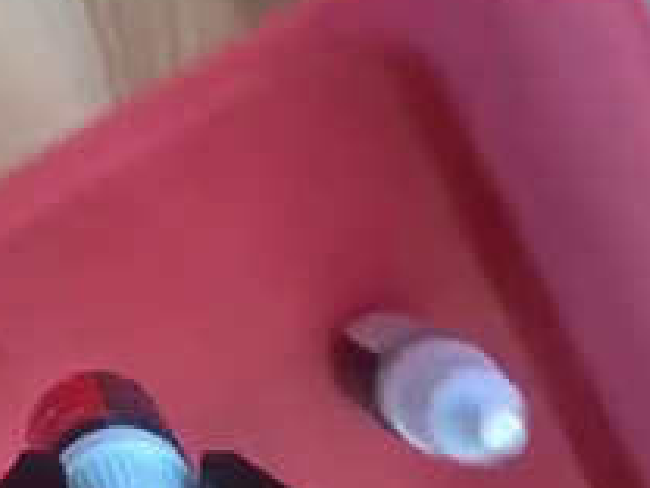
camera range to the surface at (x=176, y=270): 19 centimeters
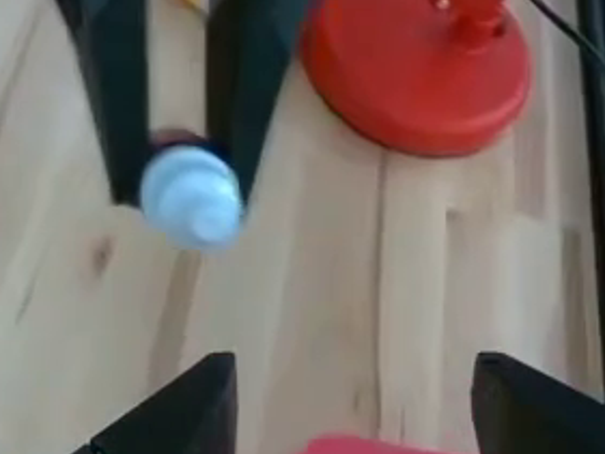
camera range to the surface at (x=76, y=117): 38 centimeters
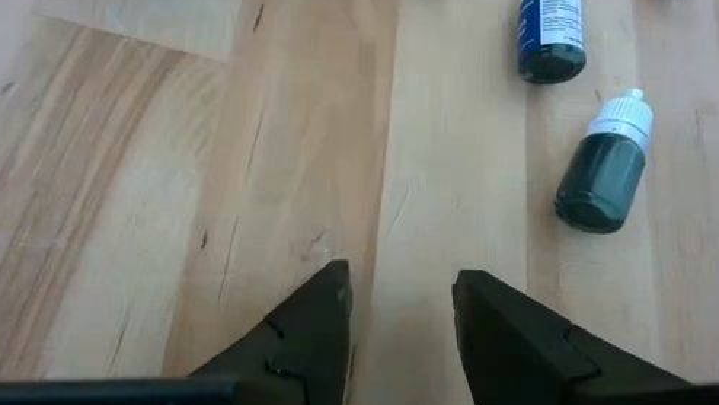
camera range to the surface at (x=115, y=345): 9 centimeters
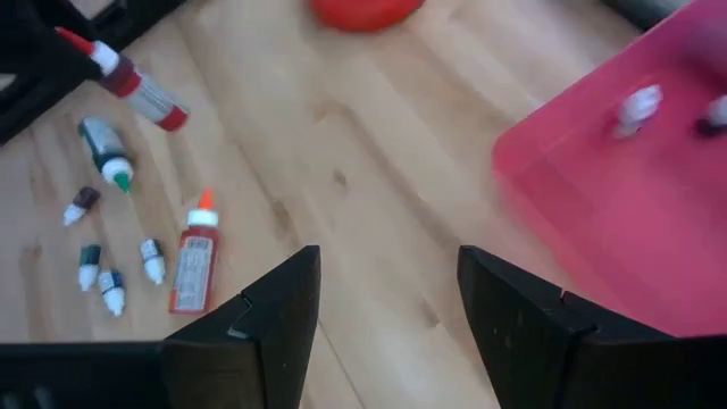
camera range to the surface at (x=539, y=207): 29 centimeters
